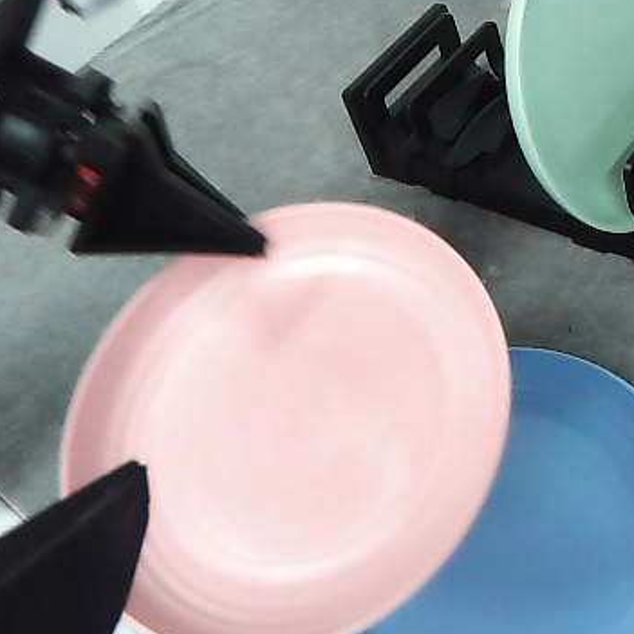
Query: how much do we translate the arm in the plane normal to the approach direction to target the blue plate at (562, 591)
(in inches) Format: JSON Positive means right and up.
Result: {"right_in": 2.9, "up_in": -8.1}
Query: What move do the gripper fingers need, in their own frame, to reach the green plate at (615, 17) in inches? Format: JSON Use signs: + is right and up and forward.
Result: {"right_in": 4.9, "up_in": 1.9, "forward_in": 16.3}
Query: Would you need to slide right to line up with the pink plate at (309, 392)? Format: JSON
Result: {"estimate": false}
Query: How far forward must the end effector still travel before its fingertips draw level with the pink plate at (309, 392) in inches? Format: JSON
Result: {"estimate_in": 8.9}
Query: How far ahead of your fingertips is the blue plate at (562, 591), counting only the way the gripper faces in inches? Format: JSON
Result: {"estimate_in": 8.2}
